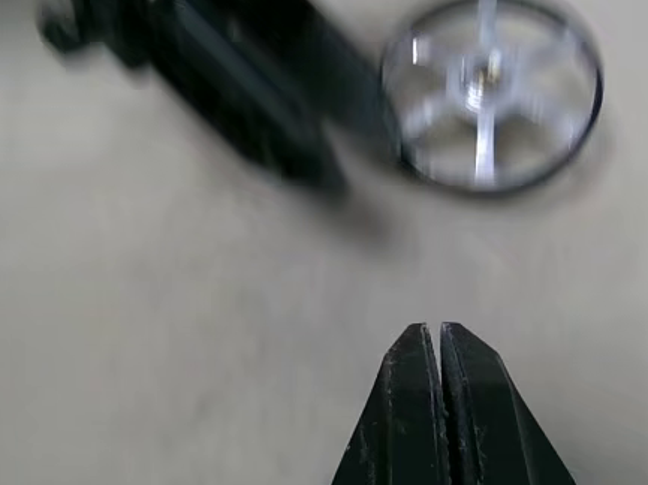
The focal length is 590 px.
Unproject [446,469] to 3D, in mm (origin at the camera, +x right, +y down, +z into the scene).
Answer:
(14, 26, 65)

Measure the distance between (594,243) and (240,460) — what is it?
0.14m

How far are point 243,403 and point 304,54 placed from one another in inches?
4.40

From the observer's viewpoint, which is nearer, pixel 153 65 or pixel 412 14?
pixel 153 65

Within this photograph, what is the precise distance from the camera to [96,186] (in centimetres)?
20.1

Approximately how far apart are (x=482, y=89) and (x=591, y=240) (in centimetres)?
6.6

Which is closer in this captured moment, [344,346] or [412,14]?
[344,346]

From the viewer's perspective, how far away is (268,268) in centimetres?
19.1

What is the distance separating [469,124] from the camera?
21.2cm

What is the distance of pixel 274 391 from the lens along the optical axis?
169mm

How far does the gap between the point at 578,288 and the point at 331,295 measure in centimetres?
8.3

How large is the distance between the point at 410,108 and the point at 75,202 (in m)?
0.12

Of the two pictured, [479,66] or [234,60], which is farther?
[479,66]

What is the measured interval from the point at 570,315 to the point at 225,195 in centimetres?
12.1

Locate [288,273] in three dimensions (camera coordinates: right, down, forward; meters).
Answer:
(-0.011, 0.010, 0.190)

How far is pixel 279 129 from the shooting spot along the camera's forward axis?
0.15m

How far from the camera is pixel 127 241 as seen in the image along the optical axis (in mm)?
191

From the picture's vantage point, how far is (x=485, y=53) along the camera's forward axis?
0.715 feet

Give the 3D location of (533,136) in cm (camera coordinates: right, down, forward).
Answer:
(7.9, -4.0, 21.5)

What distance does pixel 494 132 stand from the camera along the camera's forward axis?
0.705ft

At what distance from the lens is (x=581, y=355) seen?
0.18 meters
